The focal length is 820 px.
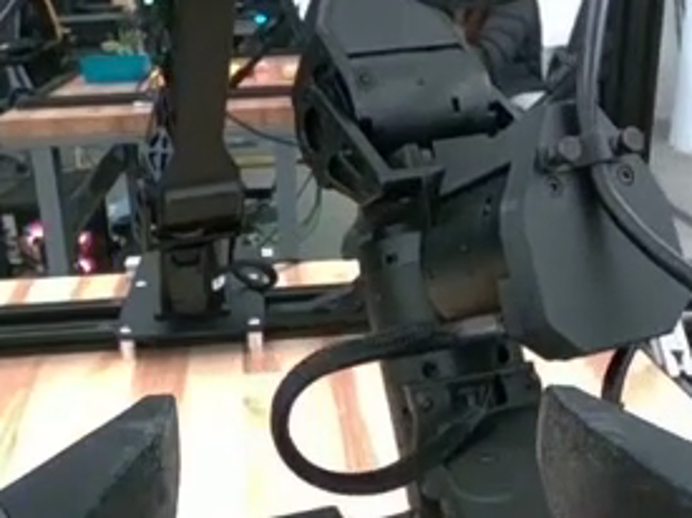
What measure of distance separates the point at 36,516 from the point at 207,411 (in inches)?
20.86

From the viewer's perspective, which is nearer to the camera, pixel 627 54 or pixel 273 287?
pixel 627 54

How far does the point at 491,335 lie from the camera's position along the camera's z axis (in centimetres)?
28.2

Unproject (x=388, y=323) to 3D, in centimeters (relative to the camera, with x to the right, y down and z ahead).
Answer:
(1.6, 2.5, 31.4)

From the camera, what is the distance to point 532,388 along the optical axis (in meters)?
0.300

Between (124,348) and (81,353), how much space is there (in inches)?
1.61

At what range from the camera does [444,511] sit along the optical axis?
29.0 centimetres

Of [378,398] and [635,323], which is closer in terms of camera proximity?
[635,323]

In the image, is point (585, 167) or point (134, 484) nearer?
point (134, 484)

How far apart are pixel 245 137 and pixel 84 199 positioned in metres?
0.545

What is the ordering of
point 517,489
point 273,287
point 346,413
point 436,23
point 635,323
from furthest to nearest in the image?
point 273,287 > point 346,413 > point 436,23 > point 517,489 > point 635,323

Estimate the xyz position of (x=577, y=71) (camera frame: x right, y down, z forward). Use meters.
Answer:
(0.070, -0.057, 0.257)

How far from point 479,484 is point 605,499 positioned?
0.199m

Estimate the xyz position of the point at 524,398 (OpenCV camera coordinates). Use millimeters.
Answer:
(63, 50, 297)

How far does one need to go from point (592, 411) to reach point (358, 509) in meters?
0.407

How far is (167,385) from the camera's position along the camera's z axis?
623mm

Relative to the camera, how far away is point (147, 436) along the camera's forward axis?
8.8cm

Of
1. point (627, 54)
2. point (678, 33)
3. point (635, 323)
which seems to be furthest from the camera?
point (678, 33)

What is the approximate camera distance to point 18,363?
25.94 inches

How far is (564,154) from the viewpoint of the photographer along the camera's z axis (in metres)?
0.242

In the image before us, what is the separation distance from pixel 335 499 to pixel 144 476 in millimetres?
422

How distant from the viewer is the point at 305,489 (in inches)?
19.54

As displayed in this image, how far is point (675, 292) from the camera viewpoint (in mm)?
248
